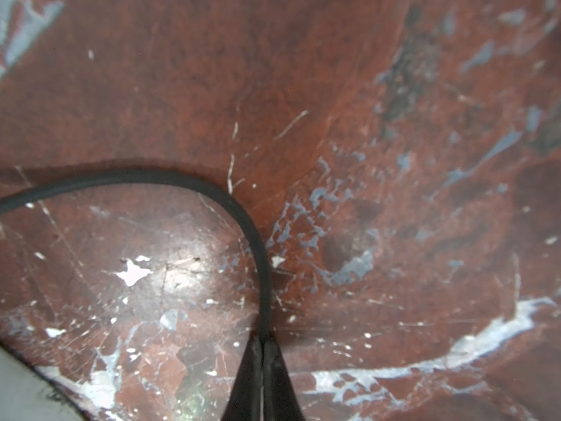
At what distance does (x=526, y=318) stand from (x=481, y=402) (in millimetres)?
46

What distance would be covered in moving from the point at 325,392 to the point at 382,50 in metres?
0.122

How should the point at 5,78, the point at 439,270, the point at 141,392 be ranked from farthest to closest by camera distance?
the point at 141,392
the point at 439,270
the point at 5,78

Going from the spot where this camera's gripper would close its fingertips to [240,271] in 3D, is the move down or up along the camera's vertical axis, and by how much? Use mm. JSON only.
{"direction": "up", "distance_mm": 31}

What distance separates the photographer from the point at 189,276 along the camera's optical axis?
82mm

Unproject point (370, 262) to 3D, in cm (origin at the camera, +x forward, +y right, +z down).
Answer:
(8.2, 2.9, 1.6)

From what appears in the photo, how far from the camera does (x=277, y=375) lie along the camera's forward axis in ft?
0.232

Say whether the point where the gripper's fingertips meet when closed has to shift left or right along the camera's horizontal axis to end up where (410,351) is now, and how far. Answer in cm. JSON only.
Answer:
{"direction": "right", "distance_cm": 6.0}

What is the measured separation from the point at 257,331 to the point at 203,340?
0.075 ft

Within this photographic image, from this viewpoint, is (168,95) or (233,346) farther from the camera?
(233,346)

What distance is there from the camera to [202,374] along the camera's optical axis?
10.2cm

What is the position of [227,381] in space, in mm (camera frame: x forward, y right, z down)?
(103, -24, 71)

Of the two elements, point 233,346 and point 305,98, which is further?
point 233,346

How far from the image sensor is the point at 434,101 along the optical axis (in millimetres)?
64

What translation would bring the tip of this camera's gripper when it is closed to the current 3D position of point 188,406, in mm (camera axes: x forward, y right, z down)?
(16, -35, 37)

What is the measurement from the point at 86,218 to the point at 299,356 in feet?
0.305

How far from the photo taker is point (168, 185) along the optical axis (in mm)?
69

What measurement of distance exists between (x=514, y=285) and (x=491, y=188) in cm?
3.7

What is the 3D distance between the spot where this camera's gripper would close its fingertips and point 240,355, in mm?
10

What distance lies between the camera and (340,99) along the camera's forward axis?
0.063 metres

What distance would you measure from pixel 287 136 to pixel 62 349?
12.6cm

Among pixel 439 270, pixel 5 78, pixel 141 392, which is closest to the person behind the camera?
pixel 5 78

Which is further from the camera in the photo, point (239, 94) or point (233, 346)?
point (233, 346)

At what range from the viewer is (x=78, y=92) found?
0.058 m

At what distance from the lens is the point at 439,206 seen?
75mm

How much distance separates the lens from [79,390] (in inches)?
4.12

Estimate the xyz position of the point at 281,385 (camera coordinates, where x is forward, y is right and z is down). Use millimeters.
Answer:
(67, 0, 46)
